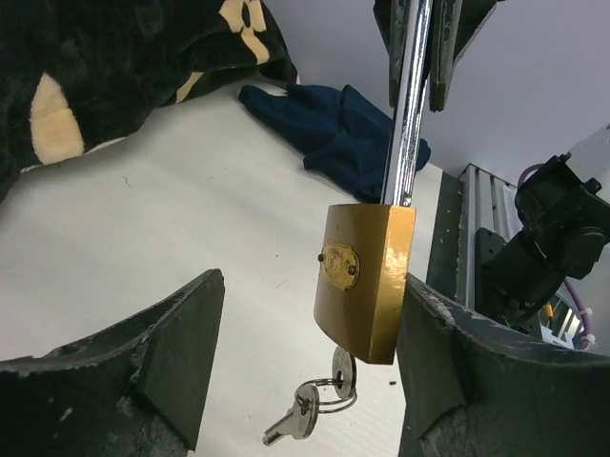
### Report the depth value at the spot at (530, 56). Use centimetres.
55.0cm.

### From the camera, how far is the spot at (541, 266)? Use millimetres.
361mm.

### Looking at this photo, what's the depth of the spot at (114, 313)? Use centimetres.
25.5cm.

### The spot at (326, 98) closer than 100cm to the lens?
Yep.

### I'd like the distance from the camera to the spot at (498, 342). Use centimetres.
7.6cm.

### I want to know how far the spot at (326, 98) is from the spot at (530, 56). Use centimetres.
31.2cm.

